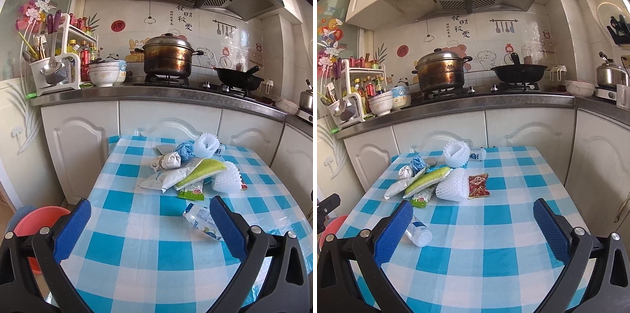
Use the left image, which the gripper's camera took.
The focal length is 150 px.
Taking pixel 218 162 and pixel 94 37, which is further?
pixel 94 37

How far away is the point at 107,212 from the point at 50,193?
751mm

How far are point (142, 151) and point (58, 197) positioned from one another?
2.488ft

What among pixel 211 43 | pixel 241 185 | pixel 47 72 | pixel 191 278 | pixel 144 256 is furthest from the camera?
pixel 211 43

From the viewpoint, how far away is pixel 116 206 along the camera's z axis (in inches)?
10.77

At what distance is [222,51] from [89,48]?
91.5 centimetres

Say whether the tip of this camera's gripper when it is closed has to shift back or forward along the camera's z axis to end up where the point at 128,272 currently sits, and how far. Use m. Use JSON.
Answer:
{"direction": "forward", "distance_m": 0.032}

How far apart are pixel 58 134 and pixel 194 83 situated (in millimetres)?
906

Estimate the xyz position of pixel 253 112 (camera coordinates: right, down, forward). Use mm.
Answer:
(432, -193, 525)

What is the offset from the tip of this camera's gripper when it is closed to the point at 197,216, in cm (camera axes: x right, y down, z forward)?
(7.7, 6.6, 9.8)

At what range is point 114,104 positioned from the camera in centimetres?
52.9

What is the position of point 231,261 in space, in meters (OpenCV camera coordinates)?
(0.129, 0.176, 0.178)

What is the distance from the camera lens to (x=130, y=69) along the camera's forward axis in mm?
899

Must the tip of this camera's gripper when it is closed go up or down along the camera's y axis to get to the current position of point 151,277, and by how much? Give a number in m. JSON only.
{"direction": "down", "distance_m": 0.138}

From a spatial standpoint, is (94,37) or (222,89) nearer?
(222,89)

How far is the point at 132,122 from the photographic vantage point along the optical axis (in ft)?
1.864

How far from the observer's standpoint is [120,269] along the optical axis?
0.164 metres

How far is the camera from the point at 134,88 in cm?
48.0

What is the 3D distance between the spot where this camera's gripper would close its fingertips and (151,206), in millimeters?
168

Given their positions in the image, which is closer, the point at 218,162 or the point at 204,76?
the point at 218,162

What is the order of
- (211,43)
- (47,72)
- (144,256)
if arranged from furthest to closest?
(211,43)
(47,72)
(144,256)

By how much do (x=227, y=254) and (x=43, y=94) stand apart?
2.723 feet

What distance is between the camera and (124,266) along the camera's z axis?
170mm

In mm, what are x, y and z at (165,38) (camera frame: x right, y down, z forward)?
(52, -551, 525)

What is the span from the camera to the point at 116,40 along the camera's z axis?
782mm

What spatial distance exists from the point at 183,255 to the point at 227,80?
0.851m

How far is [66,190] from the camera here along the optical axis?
758mm
